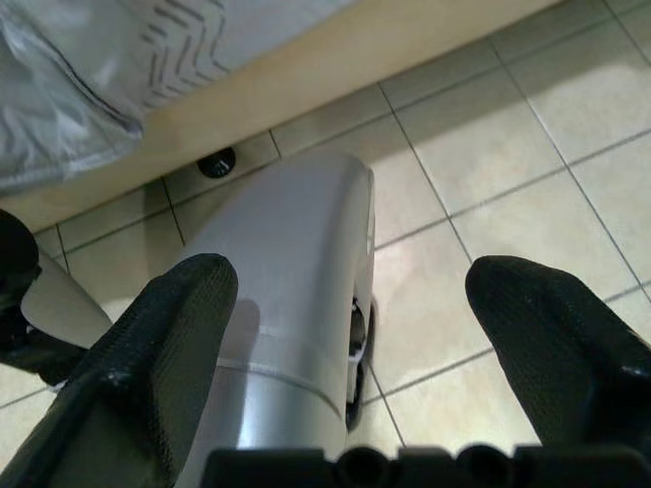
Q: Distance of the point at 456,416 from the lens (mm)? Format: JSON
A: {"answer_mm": 546}
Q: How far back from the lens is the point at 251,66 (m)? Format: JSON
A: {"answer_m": 0.409}
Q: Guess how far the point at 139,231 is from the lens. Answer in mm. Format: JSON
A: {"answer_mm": 664}
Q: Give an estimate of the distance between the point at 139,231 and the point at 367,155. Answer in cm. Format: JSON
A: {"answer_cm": 38.6}
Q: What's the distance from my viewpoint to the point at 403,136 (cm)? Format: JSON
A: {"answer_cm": 66.1}
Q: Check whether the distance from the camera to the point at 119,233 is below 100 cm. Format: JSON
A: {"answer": true}
